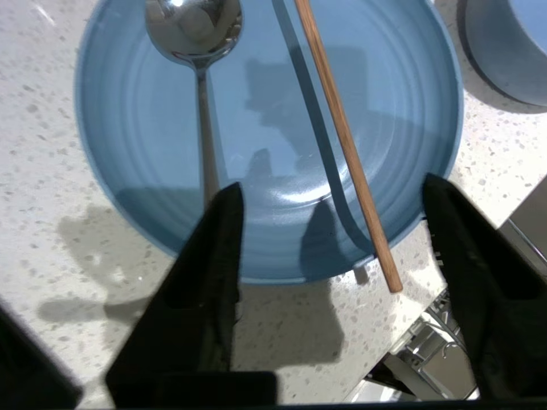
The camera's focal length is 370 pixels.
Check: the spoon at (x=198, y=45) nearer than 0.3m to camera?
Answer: Yes
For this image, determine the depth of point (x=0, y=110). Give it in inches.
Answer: Looks like 9.2in.
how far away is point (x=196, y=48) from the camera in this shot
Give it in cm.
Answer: 22.6cm from the camera.
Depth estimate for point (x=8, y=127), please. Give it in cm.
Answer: Point (x=8, y=127) sits about 23.3cm away.
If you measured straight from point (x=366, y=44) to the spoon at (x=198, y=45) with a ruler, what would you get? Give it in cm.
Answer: About 10.6cm apart.
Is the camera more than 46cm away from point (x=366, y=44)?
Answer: No
